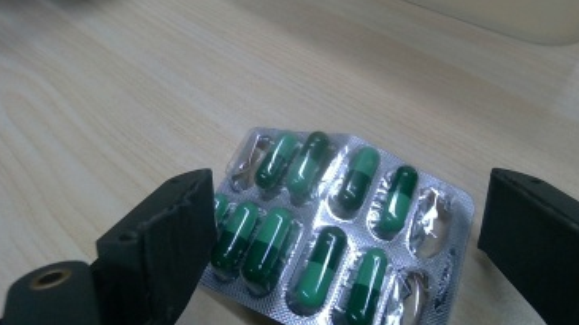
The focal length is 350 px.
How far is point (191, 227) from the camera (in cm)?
7.5
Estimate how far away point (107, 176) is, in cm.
12.5
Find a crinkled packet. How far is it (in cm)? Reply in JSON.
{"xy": [338, 252], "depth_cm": 9.9}
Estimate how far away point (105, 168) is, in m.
0.127
